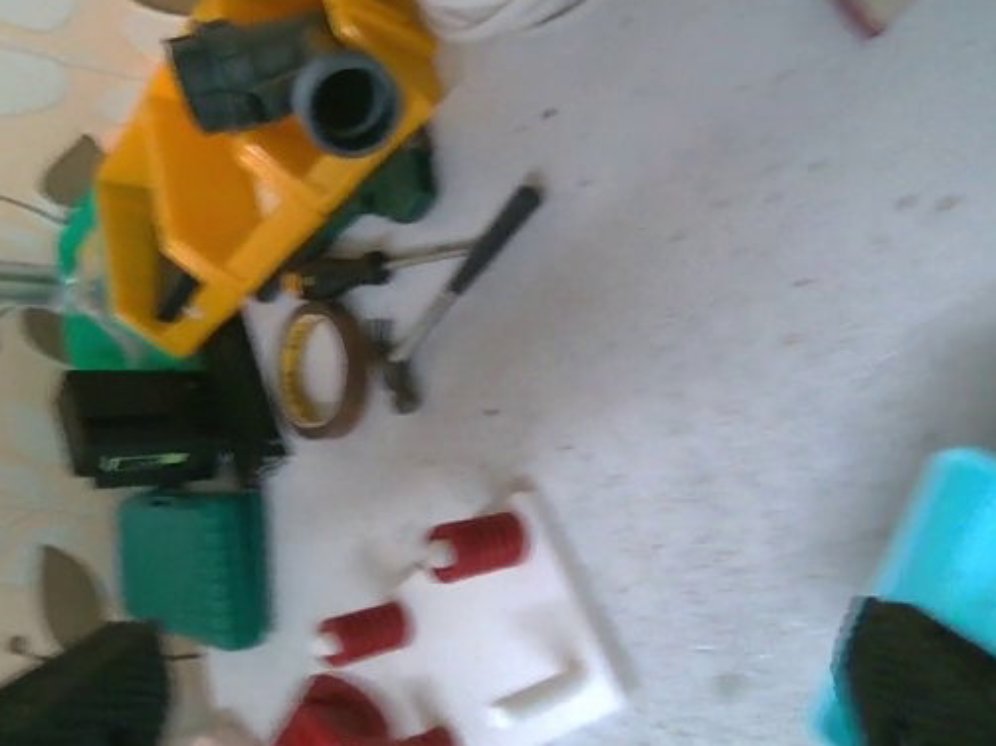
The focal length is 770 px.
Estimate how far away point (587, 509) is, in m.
0.398
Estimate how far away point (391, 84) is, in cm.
42.1
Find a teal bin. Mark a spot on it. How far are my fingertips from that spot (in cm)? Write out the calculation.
Where the fingertips would meet: at (492, 647), depth ≈ 9.6 cm
Teal bin: at (195, 545), depth ≈ 61.0 cm
Ahead = object depth - fingertip depth = 61.0 - 9.6 = 51.4 cm
Right of the fingertips ≈ -23.2 cm
Down from the fingertips ≈ 9.6 cm
Total distance = √(ahead² + right² + down²) = √(51.4² + (-23.2)² + 9.6²) = 57.2 cm
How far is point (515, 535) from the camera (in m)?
0.407
